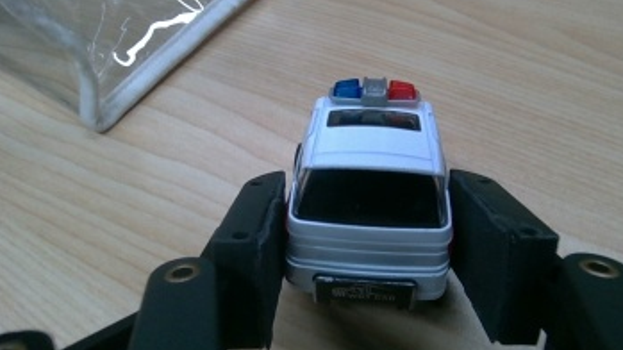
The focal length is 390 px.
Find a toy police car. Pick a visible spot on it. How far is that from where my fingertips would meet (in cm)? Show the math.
Where the fingertips would meet: at (365, 195), depth ~ 11.2 cm
Toy police car: at (368, 199), depth ~ 8.0 cm
Forward = object depth - fingertip depth = 8.0 - 11.2 = -3.2 cm
Right of the fingertips ~ -0.2 cm
Down from the fingertips ~ -0.1 cm
Distance = sqrt(forward**2 + right**2 + down**2) = sqrt((-3.2)**2 + (-0.2)**2 + (-0.1)**2) = 3.2 cm
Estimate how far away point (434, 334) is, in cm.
10.6
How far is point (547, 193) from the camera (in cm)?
13.0
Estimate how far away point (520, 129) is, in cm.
14.6
